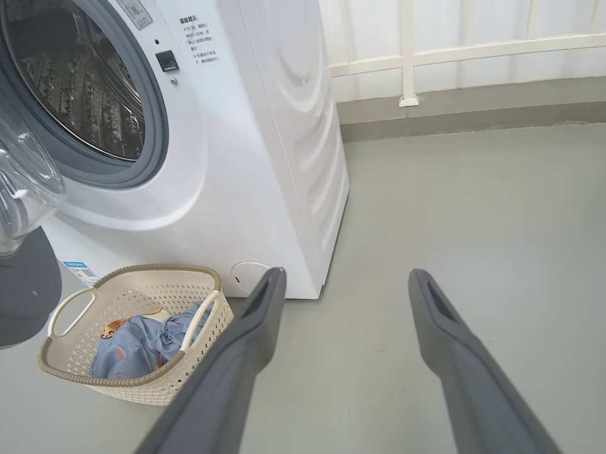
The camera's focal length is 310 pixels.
What's the distance to the basket at (122, 297) from the camera position?
[A] 223.6 cm
[B] 121.6 cm
[C] 66.2 cm
-> C
What's the depth to the clothes at (135, 343)?
[A] 28.2 cm
[B] 14.7 cm
[C] 103.7 cm
[D] 54.1 cm
-> D
what depth is point (227, 47) at
[A] 34.5 cm
[B] 17.2 cm
-> A
How far is point (343, 223) from me, looking through this camera?
[A] 80.3 cm
[B] 172.6 cm
[C] 17.4 cm
[D] 37.3 cm
-> A
